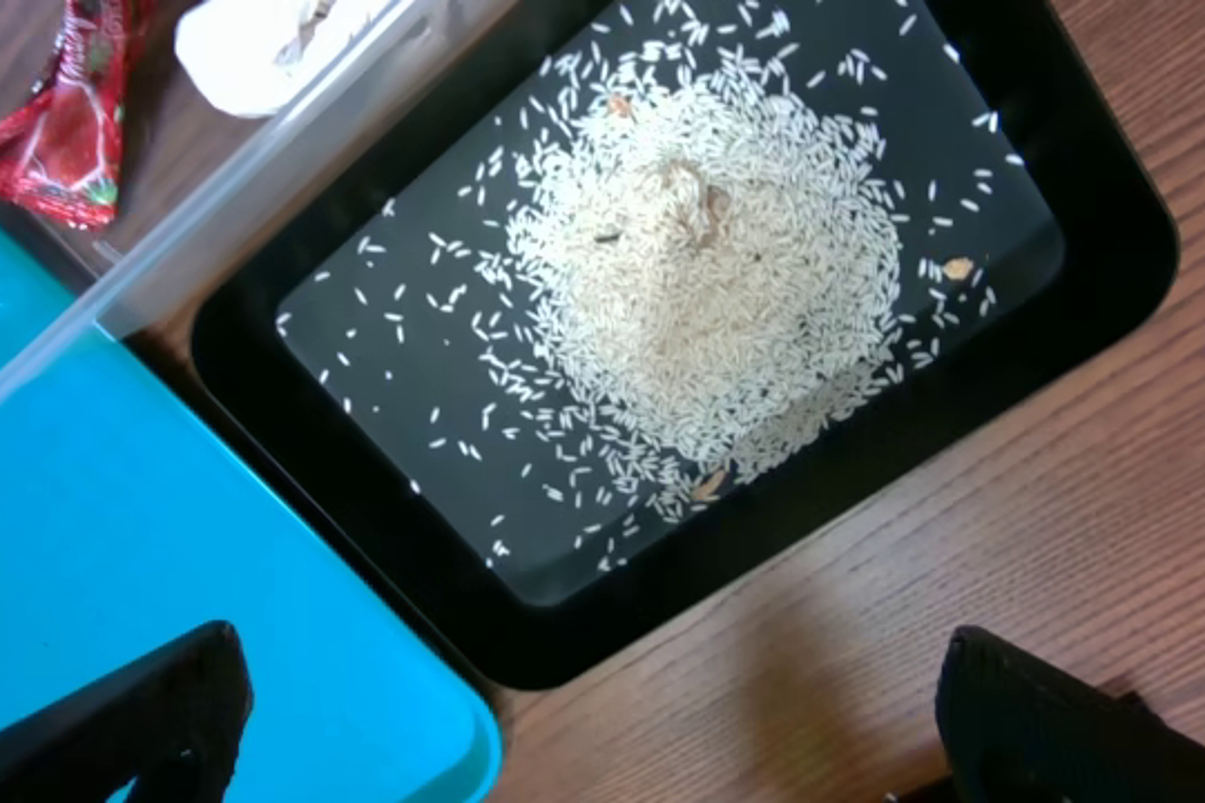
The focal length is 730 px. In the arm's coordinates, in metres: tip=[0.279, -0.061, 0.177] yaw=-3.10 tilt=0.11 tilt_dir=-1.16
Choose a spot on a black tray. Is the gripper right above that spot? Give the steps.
Black tray: pixel (1121, 226)
Going straight down, the gripper lands at: (611, 333)
Offset right in the picture ≈ 0.160 m
Offset up in the picture ≈ 0.042 m
Picture right, in the arm's axes = (cos(yaw), sin(yaw)) = (cos(-3.10), sin(-3.10)) = (-0.999, -0.042)
Picture up, in the arm's axes = (-sin(yaw), cos(yaw)) = (0.042, -0.999)
Move = offset right · picture right + offset up · picture up = 0.160 · (-0.999, -0.042) + 0.042 · (0.042, -0.999) = (-0.158, -0.049) m
New position = tip + move = (0.279, -0.061) + (-0.158, -0.049) = (0.121, -0.110) m
Distance to move = √((-0.158)² + (-0.049)²) = 0.165 m
Lined up (within 0.02 m)? 0.165 ≥ 0.02, so no
